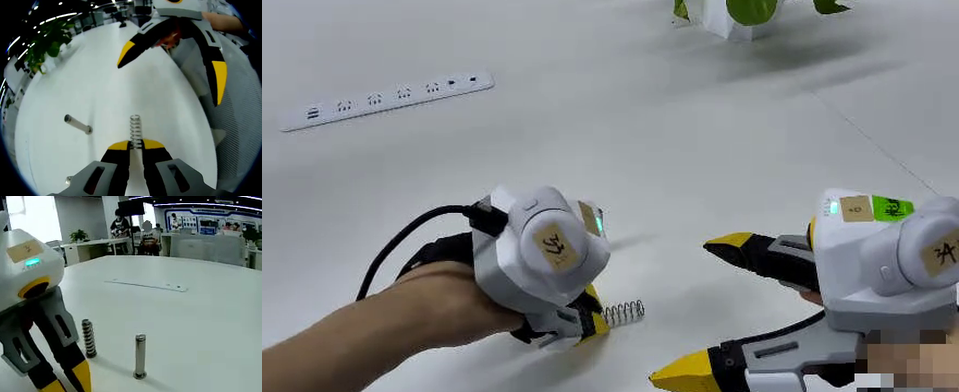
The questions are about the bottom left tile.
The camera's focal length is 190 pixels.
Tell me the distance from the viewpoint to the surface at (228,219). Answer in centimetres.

559cm

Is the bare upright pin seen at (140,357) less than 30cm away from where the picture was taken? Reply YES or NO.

YES

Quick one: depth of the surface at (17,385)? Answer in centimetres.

20cm

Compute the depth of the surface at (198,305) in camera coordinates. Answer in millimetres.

438mm

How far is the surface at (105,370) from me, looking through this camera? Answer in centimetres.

24cm

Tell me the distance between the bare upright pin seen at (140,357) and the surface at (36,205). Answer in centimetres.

558cm

